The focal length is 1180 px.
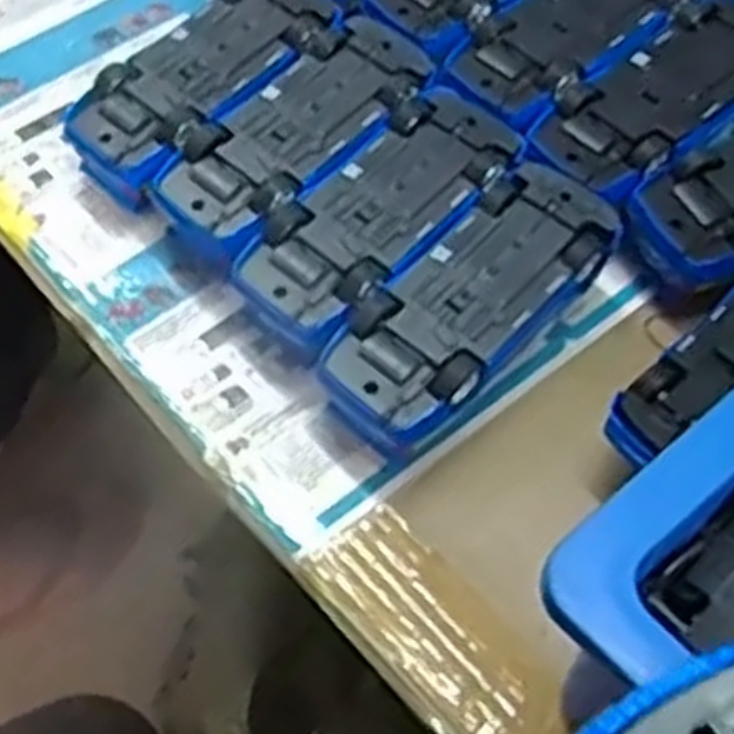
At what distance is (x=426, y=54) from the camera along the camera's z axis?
51.2cm

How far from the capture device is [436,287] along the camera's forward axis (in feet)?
1.460

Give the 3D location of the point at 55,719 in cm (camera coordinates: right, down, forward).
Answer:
(-17.5, 19.8, 65.5)

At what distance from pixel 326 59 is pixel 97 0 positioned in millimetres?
146

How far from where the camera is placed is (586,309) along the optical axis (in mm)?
491

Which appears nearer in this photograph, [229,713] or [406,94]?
[406,94]

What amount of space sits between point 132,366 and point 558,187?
0.183 metres

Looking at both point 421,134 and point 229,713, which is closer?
point 421,134

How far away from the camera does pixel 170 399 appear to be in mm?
460

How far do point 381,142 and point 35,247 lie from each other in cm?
15.3

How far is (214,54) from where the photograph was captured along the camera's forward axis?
1.646 feet

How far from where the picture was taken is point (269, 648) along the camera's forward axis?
25.31 inches

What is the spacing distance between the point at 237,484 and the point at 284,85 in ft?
0.563

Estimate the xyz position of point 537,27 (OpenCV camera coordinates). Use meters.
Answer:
(0.075, -0.150, 0.524)

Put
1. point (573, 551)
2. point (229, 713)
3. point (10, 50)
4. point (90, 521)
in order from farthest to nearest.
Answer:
point (90, 521) > point (229, 713) > point (10, 50) > point (573, 551)

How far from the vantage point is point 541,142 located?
49.0 cm

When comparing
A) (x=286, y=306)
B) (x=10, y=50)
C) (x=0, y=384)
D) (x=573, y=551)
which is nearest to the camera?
(x=573, y=551)

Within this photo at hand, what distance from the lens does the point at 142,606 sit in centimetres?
113.3

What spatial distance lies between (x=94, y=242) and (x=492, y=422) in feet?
0.605

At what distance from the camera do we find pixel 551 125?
0.496m

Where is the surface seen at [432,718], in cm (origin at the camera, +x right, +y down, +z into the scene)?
(2.2, 12.0, 40.6)
